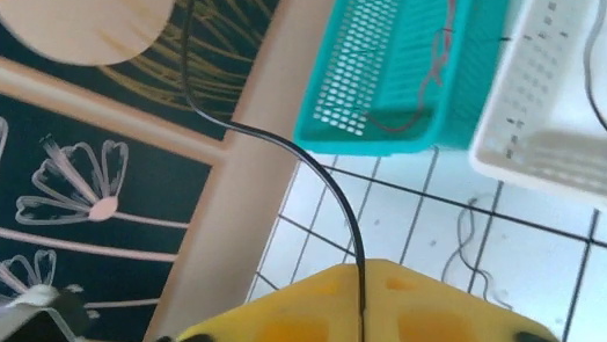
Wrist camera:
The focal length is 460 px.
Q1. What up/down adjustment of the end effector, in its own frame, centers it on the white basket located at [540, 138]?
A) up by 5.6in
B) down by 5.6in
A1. B)

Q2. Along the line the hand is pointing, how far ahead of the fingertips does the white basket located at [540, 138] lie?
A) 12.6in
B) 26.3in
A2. A)

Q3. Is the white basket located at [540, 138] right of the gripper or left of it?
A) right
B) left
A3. A)

